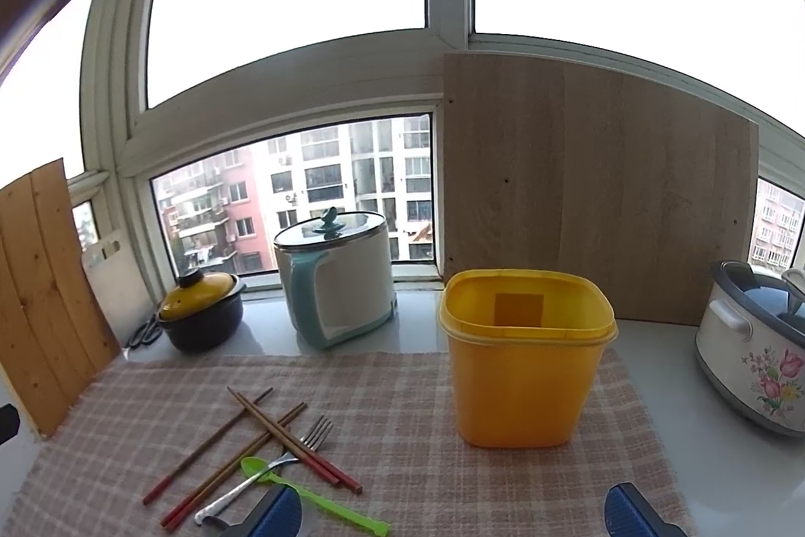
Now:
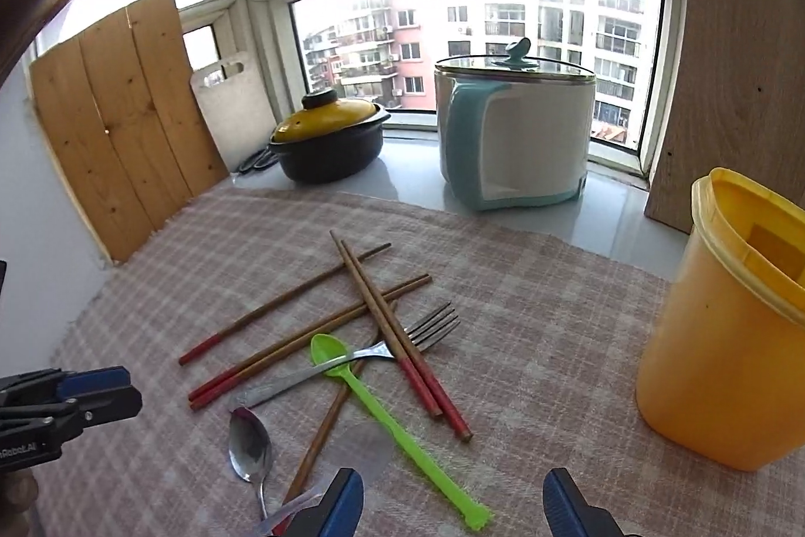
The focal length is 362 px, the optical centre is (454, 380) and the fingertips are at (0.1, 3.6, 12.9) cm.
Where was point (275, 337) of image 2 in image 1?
[213, 469]
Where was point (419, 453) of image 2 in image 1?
[333, 506]
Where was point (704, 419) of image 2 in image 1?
[499, 423]
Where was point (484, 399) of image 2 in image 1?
[362, 466]
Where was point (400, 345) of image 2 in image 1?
[299, 449]
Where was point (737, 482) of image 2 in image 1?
[554, 454]
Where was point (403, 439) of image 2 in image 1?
[321, 501]
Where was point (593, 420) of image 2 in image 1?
[434, 455]
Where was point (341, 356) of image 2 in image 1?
[264, 468]
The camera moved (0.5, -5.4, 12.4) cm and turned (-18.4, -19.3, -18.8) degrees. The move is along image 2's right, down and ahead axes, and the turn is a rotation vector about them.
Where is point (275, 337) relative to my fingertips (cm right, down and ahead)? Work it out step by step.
Same point in image 1: (213, 469)
Lens distortion: too large to triangulate
Depth ≈ 26.5 cm
Right of the camera ≈ -14.4 cm
Down from the camera ≈ -3.5 cm
From the fingertips = (right, down, depth) - fingertips = (-14.4, -3.5, 26.5) - (0.1, 3.6, 12.9) = (-14.5, -7.1, 13.6) cm
If I closed now, would that point be between the fingertips? no
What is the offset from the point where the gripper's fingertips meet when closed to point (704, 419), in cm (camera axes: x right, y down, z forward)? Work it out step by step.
Same point in image 1: (499, 423)
Lens distortion: too large to triangulate
Depth ≈ 16.5 cm
Right of the camera ≈ 13.9 cm
Down from the camera ≈ 2.1 cm
From the fingertips = (right, down, depth) - fingertips = (13.9, 2.1, 16.5) - (0.1, 3.6, 12.9) = (13.8, -1.5, 3.6) cm
If I closed now, would that point be between the fingertips? no
